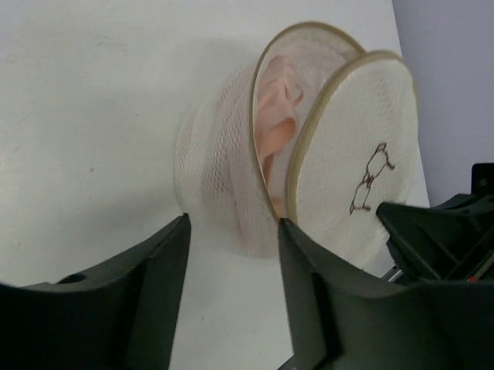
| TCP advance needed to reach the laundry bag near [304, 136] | 4 centimetres |
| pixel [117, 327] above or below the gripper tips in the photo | Below |
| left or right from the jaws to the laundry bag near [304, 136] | Right |
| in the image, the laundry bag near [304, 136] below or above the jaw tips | Above |
